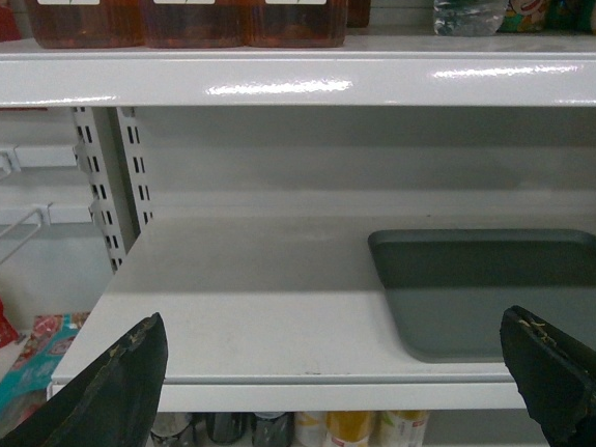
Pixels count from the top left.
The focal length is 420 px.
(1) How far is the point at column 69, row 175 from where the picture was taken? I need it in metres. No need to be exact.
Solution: 0.70 m
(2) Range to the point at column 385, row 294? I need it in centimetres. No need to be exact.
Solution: 51 cm
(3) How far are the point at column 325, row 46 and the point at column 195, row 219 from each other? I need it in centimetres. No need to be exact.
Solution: 42 cm
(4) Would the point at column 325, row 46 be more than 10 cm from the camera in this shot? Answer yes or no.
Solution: Yes
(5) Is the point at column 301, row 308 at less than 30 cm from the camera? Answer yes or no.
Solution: No
